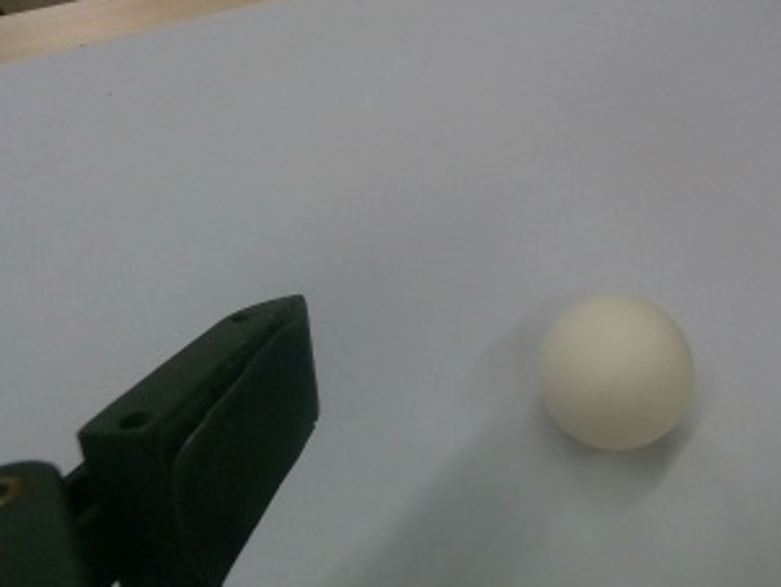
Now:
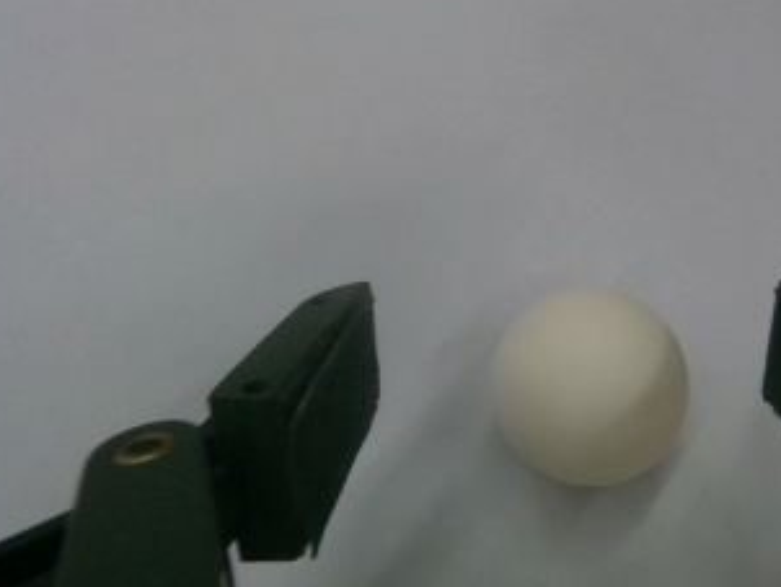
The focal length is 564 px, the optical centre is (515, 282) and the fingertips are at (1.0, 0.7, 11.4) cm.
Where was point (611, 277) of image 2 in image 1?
[636, 291]
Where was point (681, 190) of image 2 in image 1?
[695, 225]
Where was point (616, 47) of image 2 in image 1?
[634, 110]
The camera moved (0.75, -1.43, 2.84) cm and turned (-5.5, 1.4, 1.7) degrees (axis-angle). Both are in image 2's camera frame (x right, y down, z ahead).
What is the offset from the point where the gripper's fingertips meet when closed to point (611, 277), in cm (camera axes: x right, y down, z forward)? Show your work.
In image 1: (636, 291)
Lens distortion: small
Corrected for the turn = (636, 291) rotated by (5.5, -1.4, -1.7) degrees = (621, 233)
Parallax in y = 233 − 277 = -44 px
Pixels from centre = 233 − 282 = -49 px
Depth = (focal length × move down − pixels from centre × move ahead) ÷ parallax = (564 × (-1.43) − (-49) × 2.84) ÷ (-44) = (-806.52 − (-139.16)) ÷ (-44) = -667.36 ÷ (-44) = 15.2 cm
Right of the camera = (x − centre x) × depth ÷ focal length = (611 − 515) × 15.2 ÷ 564 = 2.6 cm
Down from the camera = (y − centre y) × depth ÷ focal length = (277 − 282) × 15.2 ÷ 564 = -0.1 cm
Offset = (right, down, depth) − fingertips = (2.6, -0.1, 15.2) − (1.0, 0.7, 11.4) = (1.6, -0.8, 3.8) cm
Is that point where the fingertips would close? no
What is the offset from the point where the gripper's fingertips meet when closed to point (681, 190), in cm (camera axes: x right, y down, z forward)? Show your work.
In image 1: (695, 225)
Lens distortion: small
Corrected for the turn = (695, 225) rotated by (5.5, -1.4, -1.7) degrees = (680, 165)
Parallax in y = 165 − 190 = -25 px
Pixels from centre = 165 − 282 = -117 px
Depth = (focal length × move down − pixels from centre × move ahead) ÷ parallax = (564 × (-1.43) − (-117) × 2.84) ÷ (-25) = (-806.52 − (-332.28)) ÷ (-25) = -474.24 ÷ (-25) = 19.0 cm
Right of the camera = (x − centre x) × depth ÷ focal length = (681 − 515) × 19.0 ÷ 564 = 5.6 cm
Down from the camera = (y − centre y) × depth ÷ focal length = (190 − 282) × 19.0 ÷ 564 = -3.1 cm
Offset = (right, down, depth) − fingertips = (5.6, -3.1, 19.0) − (1.0, 0.7, 11.4) = (4.6, -3.8, 7.6) cm
Is that point where the fingertips would close? no
